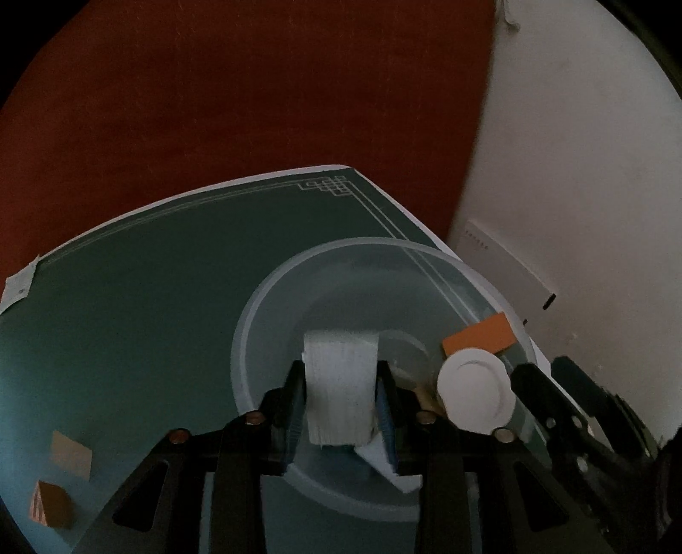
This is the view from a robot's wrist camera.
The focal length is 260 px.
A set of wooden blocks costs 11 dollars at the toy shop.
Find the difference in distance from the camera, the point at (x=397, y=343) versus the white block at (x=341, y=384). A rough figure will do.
Depth difference is 8 cm.
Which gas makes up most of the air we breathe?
Nitrogen
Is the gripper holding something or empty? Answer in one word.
Holding
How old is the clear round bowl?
The photo can't show how old the bowl is.
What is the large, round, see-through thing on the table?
It is a clear bowl with a few small objects inside it.
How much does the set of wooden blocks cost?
11 dollars
